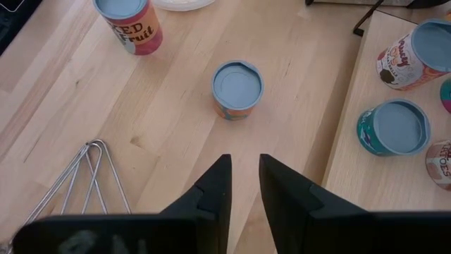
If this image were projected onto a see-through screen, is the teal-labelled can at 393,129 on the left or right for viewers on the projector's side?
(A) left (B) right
B
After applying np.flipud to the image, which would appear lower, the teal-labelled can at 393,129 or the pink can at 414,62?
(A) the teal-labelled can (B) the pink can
B
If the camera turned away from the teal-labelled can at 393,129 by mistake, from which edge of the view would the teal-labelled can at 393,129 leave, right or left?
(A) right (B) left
A
